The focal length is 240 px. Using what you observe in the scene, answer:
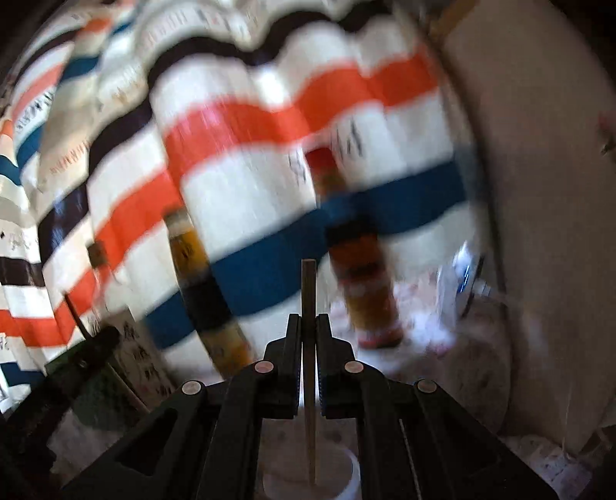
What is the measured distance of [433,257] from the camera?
240 mm

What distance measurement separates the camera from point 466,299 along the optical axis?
244mm

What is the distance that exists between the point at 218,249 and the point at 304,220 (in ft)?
0.314

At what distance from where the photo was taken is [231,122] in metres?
0.190

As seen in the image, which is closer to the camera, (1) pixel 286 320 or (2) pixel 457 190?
(1) pixel 286 320

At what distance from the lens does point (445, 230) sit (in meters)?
0.242

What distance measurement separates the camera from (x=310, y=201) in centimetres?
27.1

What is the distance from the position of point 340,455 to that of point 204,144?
33.8 centimetres

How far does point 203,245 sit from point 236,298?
60 mm

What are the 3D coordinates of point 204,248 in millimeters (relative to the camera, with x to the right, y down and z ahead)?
(-98, -11, 209)

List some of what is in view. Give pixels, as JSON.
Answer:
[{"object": "white round cup", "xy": [343, 481]}]

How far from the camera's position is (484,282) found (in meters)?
0.230

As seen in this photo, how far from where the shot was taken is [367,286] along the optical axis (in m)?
0.254

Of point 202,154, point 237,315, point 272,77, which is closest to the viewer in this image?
point 202,154

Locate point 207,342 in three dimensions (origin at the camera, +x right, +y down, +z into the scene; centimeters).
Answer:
(-11.6, 9.6, 24.4)

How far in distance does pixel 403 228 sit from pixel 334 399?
0.207 metres

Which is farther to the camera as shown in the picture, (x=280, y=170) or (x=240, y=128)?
(x=280, y=170)

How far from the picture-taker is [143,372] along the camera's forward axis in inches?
8.78
